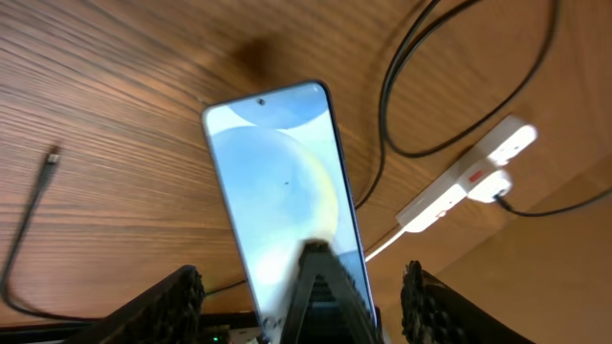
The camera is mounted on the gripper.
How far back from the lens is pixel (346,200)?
6.9in
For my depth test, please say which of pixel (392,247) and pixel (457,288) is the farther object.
pixel (457,288)
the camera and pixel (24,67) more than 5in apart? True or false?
true
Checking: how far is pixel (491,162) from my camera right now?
14.9in
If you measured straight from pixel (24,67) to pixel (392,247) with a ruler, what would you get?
21.1in
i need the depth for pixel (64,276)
12.1in
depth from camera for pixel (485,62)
11.9in
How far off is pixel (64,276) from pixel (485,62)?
18.4in
